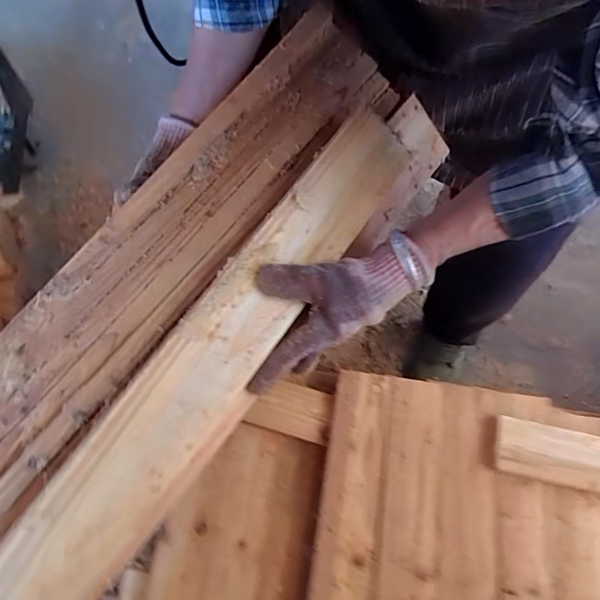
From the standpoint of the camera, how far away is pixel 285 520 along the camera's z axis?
1.848 ft

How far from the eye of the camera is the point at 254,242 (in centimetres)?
34.8

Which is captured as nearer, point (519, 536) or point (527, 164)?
point (527, 164)

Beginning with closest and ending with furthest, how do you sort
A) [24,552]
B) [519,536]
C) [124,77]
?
[24,552] < [519,536] < [124,77]

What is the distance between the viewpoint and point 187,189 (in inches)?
14.94

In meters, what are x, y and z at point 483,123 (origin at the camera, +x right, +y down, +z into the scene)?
(0.195, -0.187, 0.486)

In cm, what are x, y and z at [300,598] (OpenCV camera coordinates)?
(-0.1, 39.0, 52.0)

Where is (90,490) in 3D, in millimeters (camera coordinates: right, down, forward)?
(-152, 137, 284)

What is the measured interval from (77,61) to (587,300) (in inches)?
59.33

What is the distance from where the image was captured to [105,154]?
118.5cm

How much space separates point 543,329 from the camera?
3.260ft

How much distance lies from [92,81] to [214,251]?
1178 millimetres

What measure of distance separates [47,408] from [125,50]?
138.6 cm

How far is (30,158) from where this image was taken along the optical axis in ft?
3.385

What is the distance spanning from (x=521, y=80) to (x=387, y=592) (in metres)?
0.580

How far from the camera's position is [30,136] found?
1.040 m

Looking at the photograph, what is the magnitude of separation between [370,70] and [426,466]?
18.61 inches

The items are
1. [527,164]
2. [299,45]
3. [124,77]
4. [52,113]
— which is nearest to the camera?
[527,164]

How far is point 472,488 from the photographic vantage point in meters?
0.545

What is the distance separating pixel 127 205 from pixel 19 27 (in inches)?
47.23

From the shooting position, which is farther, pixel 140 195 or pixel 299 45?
pixel 299 45

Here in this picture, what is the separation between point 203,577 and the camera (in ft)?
1.735

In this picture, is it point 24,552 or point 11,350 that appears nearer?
point 24,552
